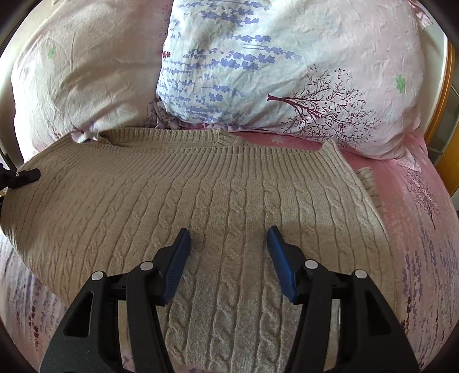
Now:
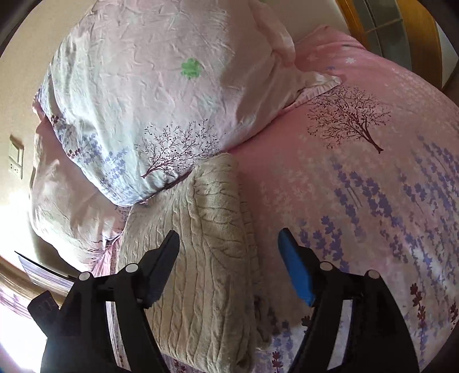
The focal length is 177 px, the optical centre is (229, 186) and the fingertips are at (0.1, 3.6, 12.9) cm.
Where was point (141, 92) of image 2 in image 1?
[368, 48]
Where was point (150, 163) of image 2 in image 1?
[298, 95]
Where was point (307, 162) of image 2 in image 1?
[408, 209]
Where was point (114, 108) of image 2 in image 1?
[329, 23]
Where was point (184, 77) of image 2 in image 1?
[395, 83]
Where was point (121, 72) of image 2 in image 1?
[363, 17]
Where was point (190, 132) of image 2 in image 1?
[364, 115]
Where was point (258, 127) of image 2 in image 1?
[380, 157]
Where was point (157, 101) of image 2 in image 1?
[371, 69]
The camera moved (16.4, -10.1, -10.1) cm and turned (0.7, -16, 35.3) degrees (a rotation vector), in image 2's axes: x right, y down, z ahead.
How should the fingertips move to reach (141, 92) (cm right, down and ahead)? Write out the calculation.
Match in image 1: (368, 48)
Lens distortion: too large to triangulate
Depth ~ 17.2 cm
Right of the camera ~ -10.5 cm
Down from the camera ~ -11.2 cm
From the fingertips = (right, down, depth) - fingertips = (-10.5, -11.2, 17.2) - (0.1, 3.6, 12.9) = (-10.6, -14.8, 4.3) cm
Between the fingers? no
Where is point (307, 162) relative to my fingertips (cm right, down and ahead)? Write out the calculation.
Match in image 1: (408, 209)
Lens distortion: too large to triangulate
Depth ~ 17.5 cm
Right of the camera ~ 8.3 cm
Down from the camera ~ -2.5 cm
From the fingertips = (right, down, depth) - fingertips = (8.3, -2.5, 17.5) - (0.1, 3.6, 12.9) = (8.2, -6.1, 4.6) cm
Between the fingers? no
